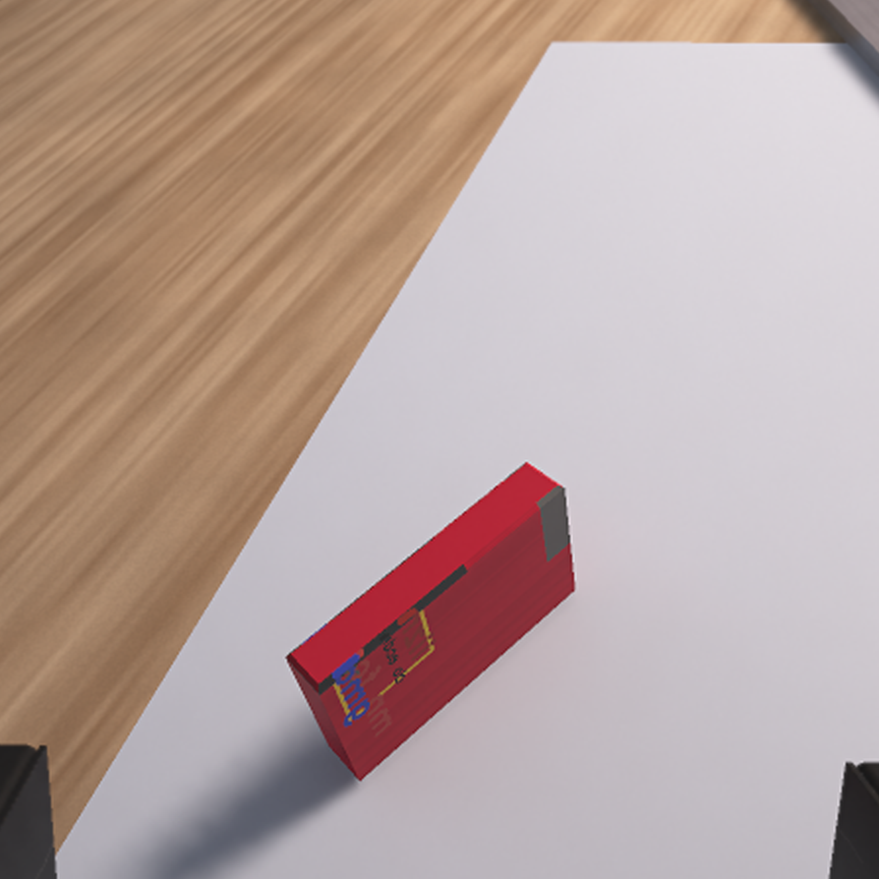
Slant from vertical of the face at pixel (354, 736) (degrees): 0
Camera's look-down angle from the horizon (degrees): 46
